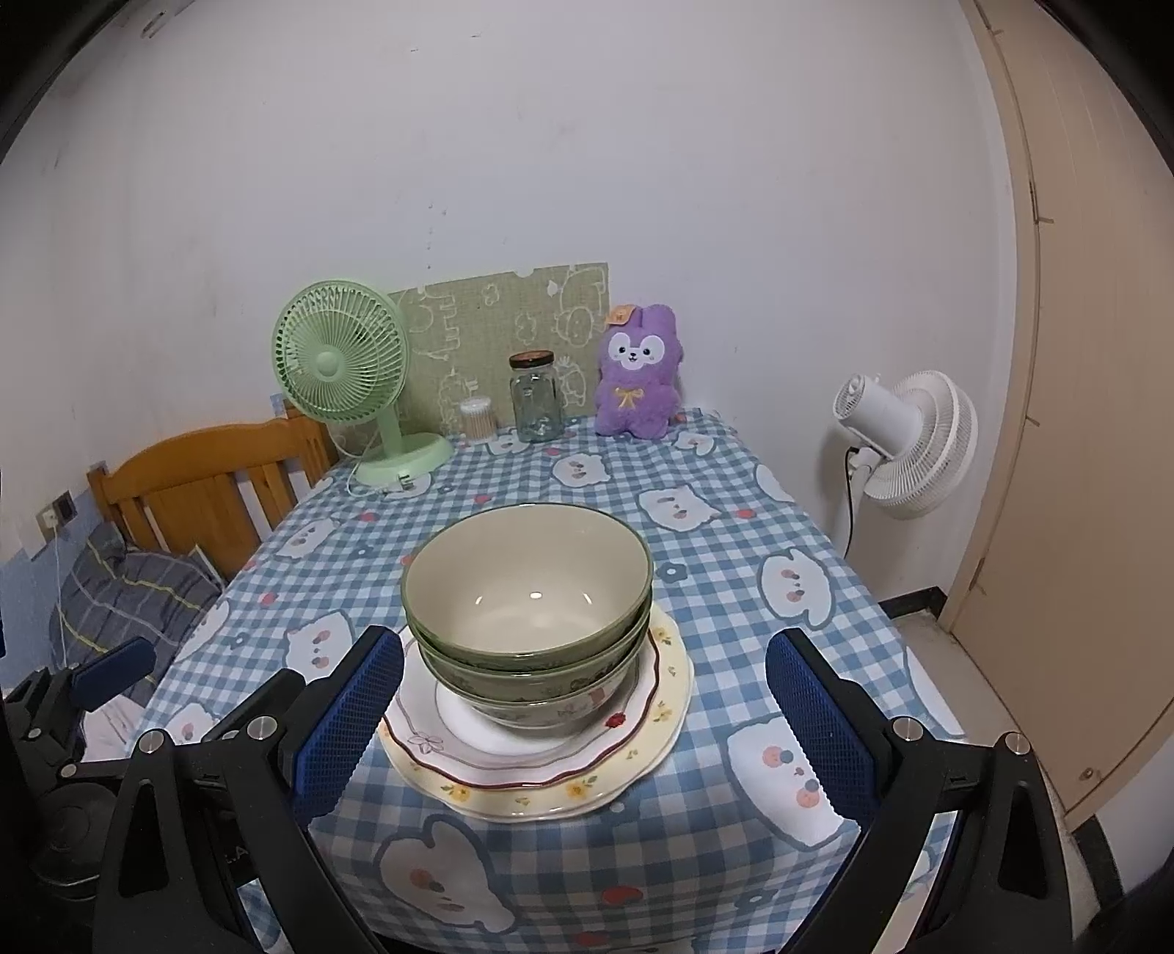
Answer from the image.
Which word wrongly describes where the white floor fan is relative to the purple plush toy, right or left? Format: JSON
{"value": "left"}
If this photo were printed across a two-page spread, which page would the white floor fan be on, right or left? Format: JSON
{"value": "right"}
